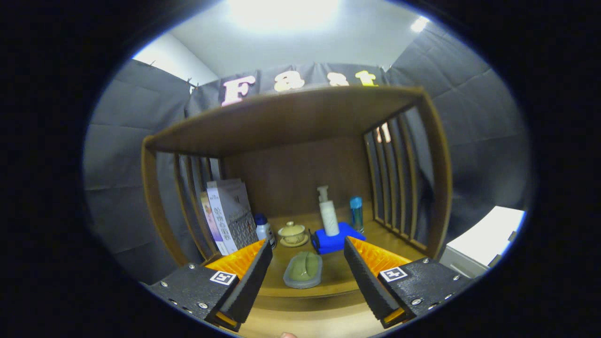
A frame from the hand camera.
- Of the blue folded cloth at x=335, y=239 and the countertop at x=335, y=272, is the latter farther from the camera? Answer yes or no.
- no
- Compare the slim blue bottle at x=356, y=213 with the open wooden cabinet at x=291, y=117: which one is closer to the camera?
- the open wooden cabinet
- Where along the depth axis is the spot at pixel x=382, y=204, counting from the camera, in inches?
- 17.0 inches
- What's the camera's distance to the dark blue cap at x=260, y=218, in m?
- 0.397 meters
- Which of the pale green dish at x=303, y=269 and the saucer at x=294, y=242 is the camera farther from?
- the saucer
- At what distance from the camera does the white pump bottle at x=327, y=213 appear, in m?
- 0.436 meters
